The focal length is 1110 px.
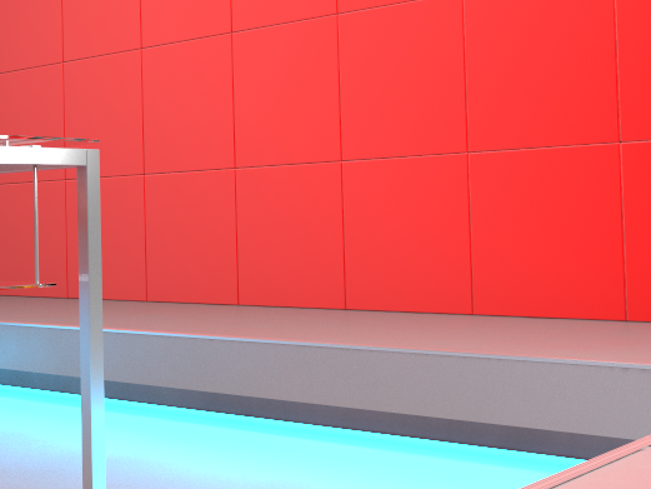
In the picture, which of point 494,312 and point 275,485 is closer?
point 275,485

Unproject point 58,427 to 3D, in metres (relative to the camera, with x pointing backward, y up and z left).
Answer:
(-3.13, -0.51, 0.75)

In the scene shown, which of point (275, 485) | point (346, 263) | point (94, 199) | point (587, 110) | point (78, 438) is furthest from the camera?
point (346, 263)

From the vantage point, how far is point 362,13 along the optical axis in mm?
3650

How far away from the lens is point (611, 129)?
3110 millimetres

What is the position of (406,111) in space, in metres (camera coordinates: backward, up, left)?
(-3.55, 0.43, -0.26)

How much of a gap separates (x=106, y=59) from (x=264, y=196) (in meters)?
1.04

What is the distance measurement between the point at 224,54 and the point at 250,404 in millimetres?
1450

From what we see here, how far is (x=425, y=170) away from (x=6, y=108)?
90.0 inches

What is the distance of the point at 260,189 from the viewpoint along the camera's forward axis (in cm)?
397

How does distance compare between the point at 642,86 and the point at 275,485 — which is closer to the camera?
the point at 275,485

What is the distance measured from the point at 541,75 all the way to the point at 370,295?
932 millimetres

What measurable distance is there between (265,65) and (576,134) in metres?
1.25

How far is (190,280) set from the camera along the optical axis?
4.22 meters

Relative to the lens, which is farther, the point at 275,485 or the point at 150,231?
the point at 150,231

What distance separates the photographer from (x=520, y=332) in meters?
2.92

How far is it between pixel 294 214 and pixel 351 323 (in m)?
0.71

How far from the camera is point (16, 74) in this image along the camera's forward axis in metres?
4.88

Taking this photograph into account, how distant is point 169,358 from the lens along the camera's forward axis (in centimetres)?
313

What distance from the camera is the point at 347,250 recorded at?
373 centimetres

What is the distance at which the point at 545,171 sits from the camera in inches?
128

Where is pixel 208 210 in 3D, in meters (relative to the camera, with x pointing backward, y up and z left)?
(-4.15, 0.13, 0.44)

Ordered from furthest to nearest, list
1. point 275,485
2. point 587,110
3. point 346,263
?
point 346,263 → point 587,110 → point 275,485
